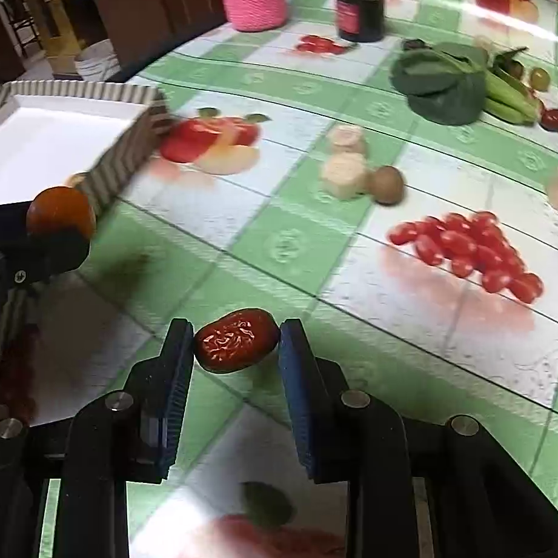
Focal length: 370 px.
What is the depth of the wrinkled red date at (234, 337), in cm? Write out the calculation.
Physical span ≈ 1.9 cm
Opposite edges: (224, 316), (249, 366)
Span in the image = √((249 − 224)² + (366 − 316)²) = 56 px
Depth = focal length × physical span / span in the image = 370 × 1.9 / 56 = 12.6 cm
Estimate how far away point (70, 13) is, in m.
1.633
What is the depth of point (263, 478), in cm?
12.7
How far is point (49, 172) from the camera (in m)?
0.280
